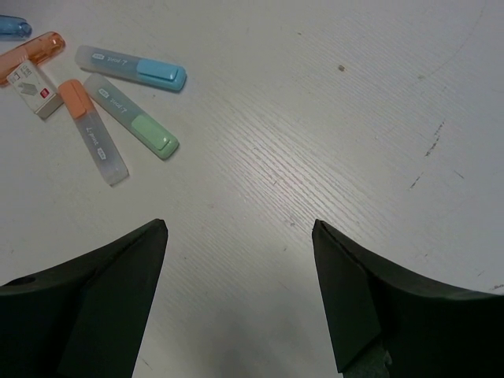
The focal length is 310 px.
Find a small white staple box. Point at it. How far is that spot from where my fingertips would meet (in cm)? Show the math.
Where the fingertips would meet: pixel (239, 228), depth ~ 14.9 cm
Small white staple box: pixel (30, 83), depth ~ 31.1 cm
Forward = object depth - fingertip depth = 31.1 - 14.9 = 16.2 cm
Right of the fingertips ~ -22.0 cm
Down from the fingertips ~ -12.9 cm
Total distance = sqrt(forward**2 + right**2 + down**2) = sqrt(16.2**2 + (-22.0)**2 + (-12.9)**2) = 30.2 cm
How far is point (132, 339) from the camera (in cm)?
11.0
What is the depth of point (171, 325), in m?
0.27
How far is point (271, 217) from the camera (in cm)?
27.9
